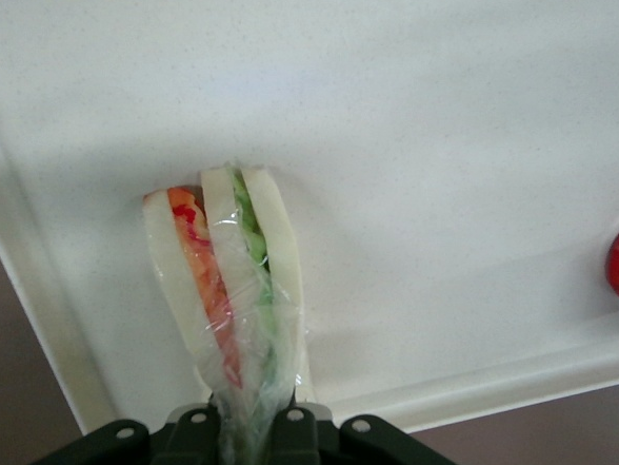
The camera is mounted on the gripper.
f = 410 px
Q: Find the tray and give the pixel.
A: 416,112
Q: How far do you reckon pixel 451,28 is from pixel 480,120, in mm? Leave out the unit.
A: 39
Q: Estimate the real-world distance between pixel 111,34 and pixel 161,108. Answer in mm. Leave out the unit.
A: 30
